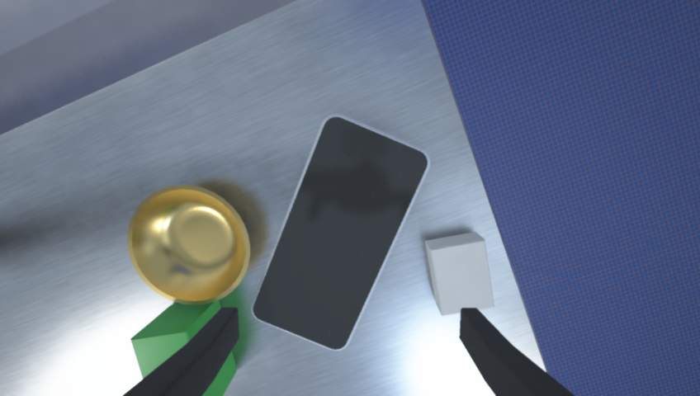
gripper advance to level with the block at 460,273:
83 millimetres
the phone at 338,231 lateral offset from the fingertips:
left by 7 millimetres
the bowl at 188,244 lateral side relative to the gripper:
left
fingertip-to-block at 460,273 lateral offset:
right by 71 millimetres
gripper centering move for the surface at 446,82:
right by 62 millimetres and up by 110 millimetres
TCP delta to the block at 176,335:
left by 105 millimetres, down by 45 millimetres and forward by 66 millimetres
the surface at 200,310 side relative to gripper (left/right):
left
